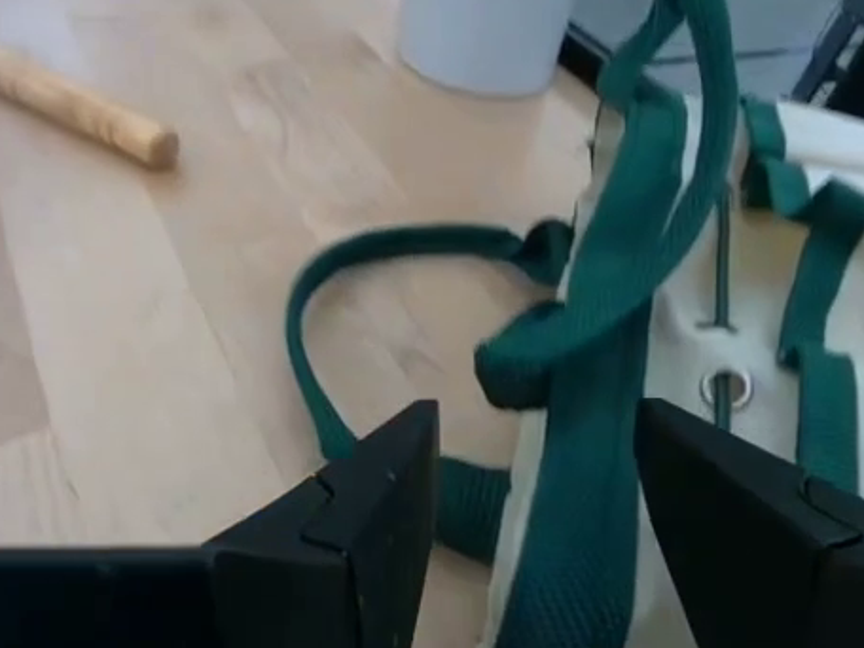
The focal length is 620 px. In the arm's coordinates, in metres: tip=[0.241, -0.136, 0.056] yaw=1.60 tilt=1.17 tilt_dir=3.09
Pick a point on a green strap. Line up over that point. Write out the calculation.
Green strap: pixel (476, 486)
Spot straight below the gripper: (470, 583)
Error right in the picture ≈ 0.000 m
Error up in the picture ≈ 0.022 m
Picture right, in the arm's axes = (cos(yaw), sin(yaw)) = (cos(1.60), sin(1.60)) = (-0.029, 1.000)
Picture up, in the arm's axes = (-sin(yaw), cos(yaw)) = (-1.000, -0.029)
Move = error right · picture right + error up · picture up = 0.000 · (-0.029, 1.000) + 0.022 · (-1.000, -0.029) = (-0.022, -0.001) m
Goal = tip + move = (0.241, -0.136) + (-0.022, -0.001) = (0.219, -0.137) m
Length of the move = √((-0.022)² + (-0.001)²) = 0.022 m
Lined up to begin with (within 0.02 m)? 0.022 ≥ 0.02, so no
